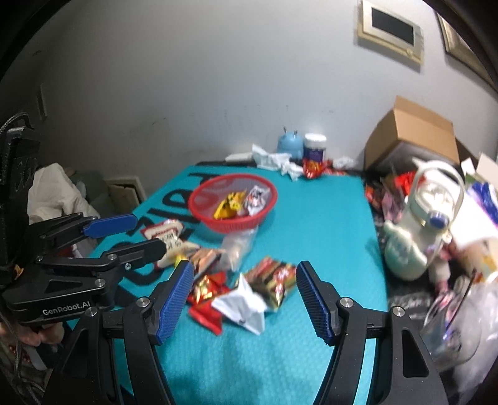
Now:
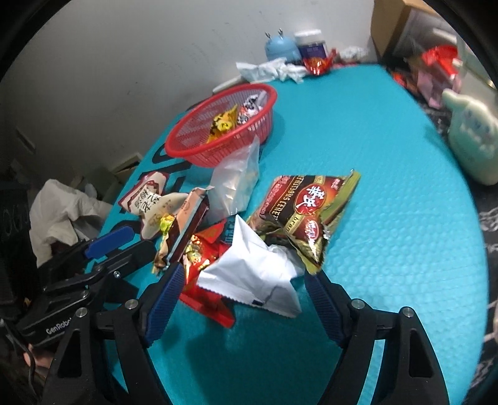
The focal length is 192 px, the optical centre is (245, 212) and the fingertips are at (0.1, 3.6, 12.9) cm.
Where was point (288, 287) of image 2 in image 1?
[261, 315]
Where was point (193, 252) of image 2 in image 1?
[203, 286]
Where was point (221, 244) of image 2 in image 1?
[223, 285]
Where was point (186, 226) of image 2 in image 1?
[203, 270]
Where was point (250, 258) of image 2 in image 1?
[246, 296]
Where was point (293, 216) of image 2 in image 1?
[271, 281]
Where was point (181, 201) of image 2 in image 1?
[194, 250]
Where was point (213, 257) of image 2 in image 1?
[216, 291]
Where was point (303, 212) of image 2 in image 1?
[277, 280]
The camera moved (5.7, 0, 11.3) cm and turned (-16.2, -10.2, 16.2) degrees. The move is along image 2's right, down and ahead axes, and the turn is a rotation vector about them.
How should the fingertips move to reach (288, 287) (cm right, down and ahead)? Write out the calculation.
Match in image 1: (261, 315)
Lens distortion: too large to triangulate
Depth by eye ≈ 11.4 cm
Right of the camera ≈ 2.7 cm
Down from the camera ≈ 4.8 cm
Offset = (right, down, depth) − fingertips = (2.7, 4.8, 11.4) − (0.1, 3.6, 12.9) = (2.6, 1.2, -1.5) cm
Is that point where the fingertips would close? maybe
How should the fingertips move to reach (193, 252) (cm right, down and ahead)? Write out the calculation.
Match in image 1: (203, 286)
Lens distortion: small
Without the rotation = (203, 286) rotated by (16.2, 10.2, -16.2) degrees = (252, 232)
Parallax in x = 252 − 193 = 59 px
Pixels from centre = 252 − 245 = 7 px
Depth = (focal length × move right − pixels from centre × move ahead) ÷ parallax = (192 × 5.7 − 7 × 11.3) ÷ 59 = (1094.4 − 79.1) ÷ 59 = 1015.3 ÷ 59 = 17.2 cm
Right of the camera ≈ -4.8 cm
Down from the camera ≈ 3.7 cm
Offset = (right, down, depth) − fingertips = (-4.8, 3.7, 17.2) − (0.1, 3.6, 12.9) = (-4.9, 0.1, 4.3) cm
Is that point where the fingertips would close? no
